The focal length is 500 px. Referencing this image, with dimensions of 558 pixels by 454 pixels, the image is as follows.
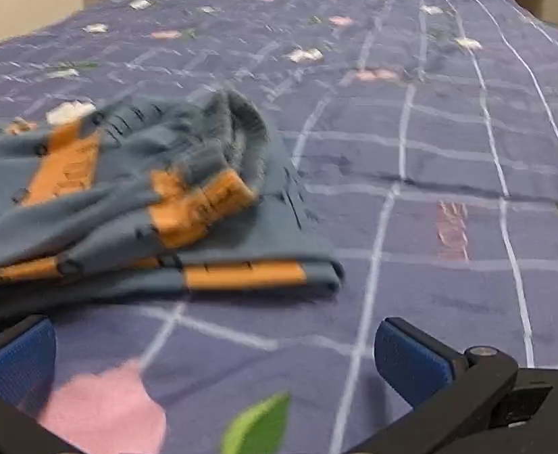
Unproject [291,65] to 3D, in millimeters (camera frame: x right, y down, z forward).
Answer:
(16, -177, 536)

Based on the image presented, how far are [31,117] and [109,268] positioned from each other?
11.33 inches

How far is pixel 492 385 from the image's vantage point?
0.079 meters

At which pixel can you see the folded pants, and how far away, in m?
[102, 218], 0.184 m

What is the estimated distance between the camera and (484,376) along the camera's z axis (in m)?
0.082

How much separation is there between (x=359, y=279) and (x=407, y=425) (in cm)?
14.1

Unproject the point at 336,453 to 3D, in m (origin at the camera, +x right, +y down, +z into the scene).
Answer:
(0.018, 0.066, 0.136)

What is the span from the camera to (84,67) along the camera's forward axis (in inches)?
21.08

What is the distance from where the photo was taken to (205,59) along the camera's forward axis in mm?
556

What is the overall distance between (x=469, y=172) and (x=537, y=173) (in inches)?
2.25

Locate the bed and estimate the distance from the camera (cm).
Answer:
[446, 149], 32.3 cm

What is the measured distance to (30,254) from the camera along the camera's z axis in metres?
0.175

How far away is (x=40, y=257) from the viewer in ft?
0.577

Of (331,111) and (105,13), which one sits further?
(105,13)

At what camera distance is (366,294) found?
0.655 feet

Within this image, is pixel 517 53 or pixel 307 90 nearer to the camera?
pixel 307 90

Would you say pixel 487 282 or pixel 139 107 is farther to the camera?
pixel 139 107

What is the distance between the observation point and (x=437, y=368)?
0.098 meters
